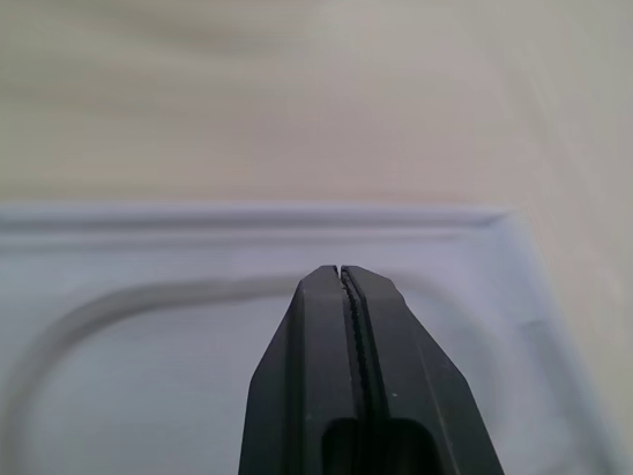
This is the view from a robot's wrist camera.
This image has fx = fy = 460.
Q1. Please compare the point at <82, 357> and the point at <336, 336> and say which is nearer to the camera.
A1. point at <336, 336>

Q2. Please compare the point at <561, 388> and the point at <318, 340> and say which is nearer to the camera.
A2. point at <318, 340>

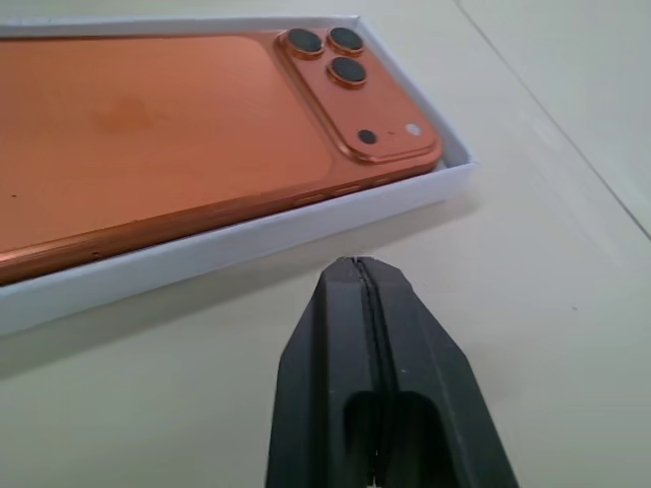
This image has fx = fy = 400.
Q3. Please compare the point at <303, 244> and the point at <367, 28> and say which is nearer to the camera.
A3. point at <303, 244>

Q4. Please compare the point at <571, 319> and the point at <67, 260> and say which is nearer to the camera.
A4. point at <67, 260>

